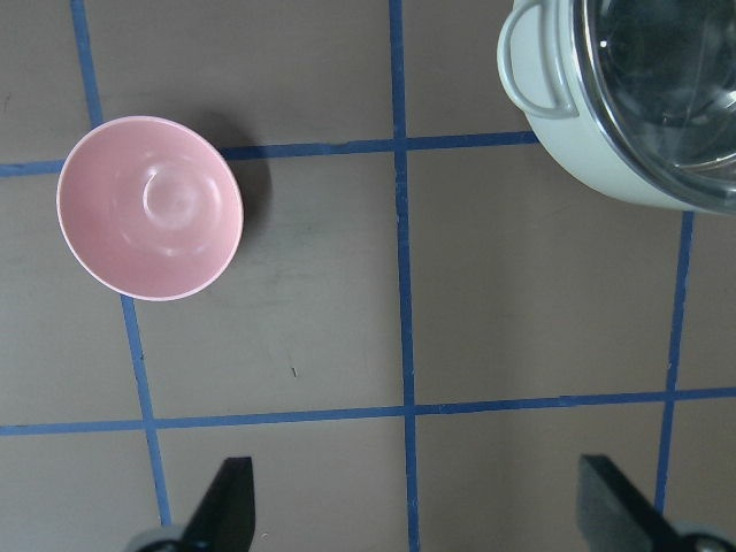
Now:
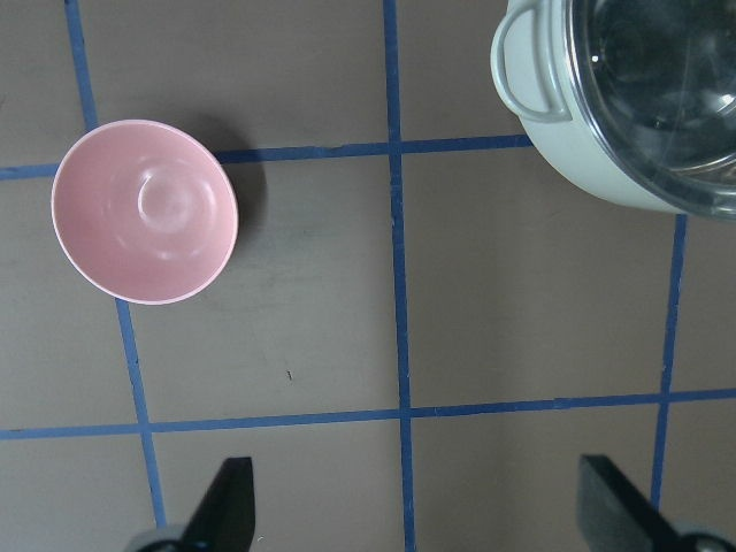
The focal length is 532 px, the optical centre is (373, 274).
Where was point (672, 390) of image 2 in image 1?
[677, 388]
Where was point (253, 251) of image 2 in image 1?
[258, 247]
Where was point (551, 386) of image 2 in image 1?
[556, 384]
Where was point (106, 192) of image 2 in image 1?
[111, 189]
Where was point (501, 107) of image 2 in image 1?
[508, 103]
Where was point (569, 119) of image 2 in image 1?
[576, 115]
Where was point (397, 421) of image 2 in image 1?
[401, 418]
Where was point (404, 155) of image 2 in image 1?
[409, 152]
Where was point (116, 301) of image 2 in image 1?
[122, 298]
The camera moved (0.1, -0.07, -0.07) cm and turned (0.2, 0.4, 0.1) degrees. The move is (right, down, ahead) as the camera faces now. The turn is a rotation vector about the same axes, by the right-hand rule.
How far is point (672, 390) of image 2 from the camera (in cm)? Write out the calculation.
Same point in image 1: (677, 388)
Lens distortion: small
Without the rotation = (677, 388) rotated by (-0.2, -0.4, -0.1) degrees = (673, 389)
Disparity in x = 673 - 672 = 1 px, too small to triangulate
Estimated depth ≈ 48.7 cm
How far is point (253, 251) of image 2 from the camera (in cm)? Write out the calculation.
Same point in image 1: (258, 247)
Lens distortion: small
Without the rotation = (258, 247) rotated by (-0.2, -0.4, -0.1) degrees = (254, 249)
Disparity in y = 249 - 251 = -2 px, too small to triangulate
Estimated depth ≈ 45.0 cm
